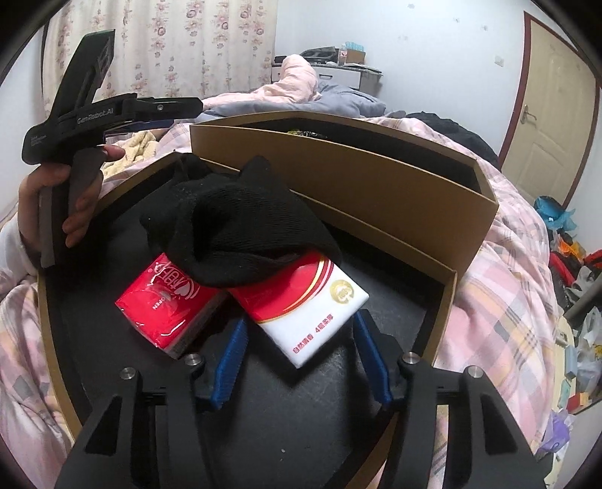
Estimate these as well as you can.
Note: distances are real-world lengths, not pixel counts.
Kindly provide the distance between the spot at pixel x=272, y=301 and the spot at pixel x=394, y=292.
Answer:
3.1in
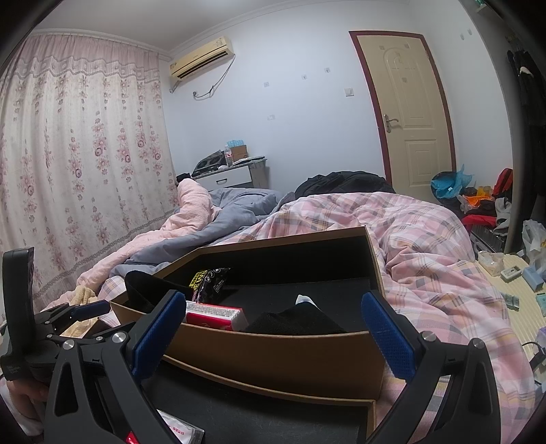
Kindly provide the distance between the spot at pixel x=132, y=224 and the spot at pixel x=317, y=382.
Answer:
64.5in
